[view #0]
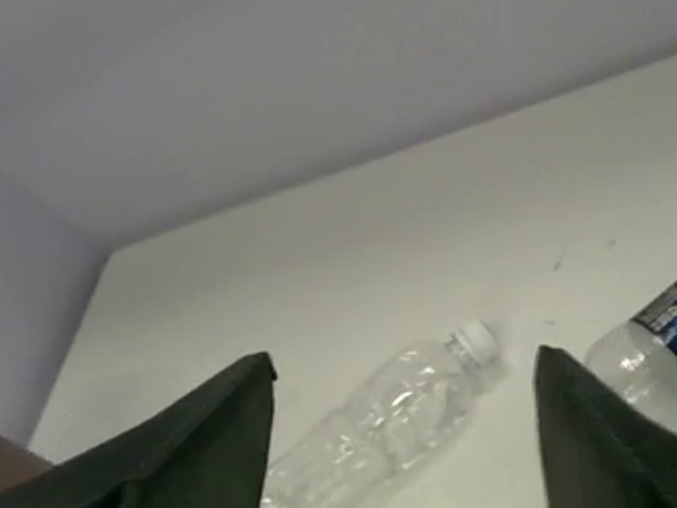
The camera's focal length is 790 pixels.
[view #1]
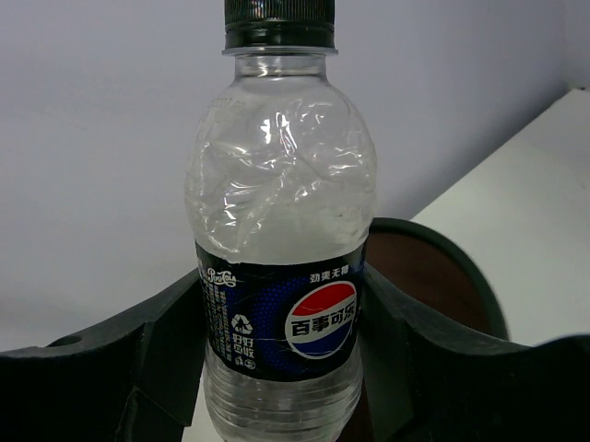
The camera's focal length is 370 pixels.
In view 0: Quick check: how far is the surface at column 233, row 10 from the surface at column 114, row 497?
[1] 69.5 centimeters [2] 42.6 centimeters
[1]
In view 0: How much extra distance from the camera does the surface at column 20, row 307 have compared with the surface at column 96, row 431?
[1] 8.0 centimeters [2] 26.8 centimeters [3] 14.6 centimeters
[3]
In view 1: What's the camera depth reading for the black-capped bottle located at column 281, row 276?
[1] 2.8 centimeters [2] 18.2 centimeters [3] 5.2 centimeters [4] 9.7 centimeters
[4]
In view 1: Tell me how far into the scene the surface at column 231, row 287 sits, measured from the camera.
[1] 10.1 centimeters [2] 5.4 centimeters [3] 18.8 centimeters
[1]
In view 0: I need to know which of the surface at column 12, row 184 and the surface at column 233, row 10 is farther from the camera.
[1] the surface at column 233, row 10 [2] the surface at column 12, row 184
[2]
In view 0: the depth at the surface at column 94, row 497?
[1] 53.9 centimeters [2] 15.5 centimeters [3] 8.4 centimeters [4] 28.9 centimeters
[3]
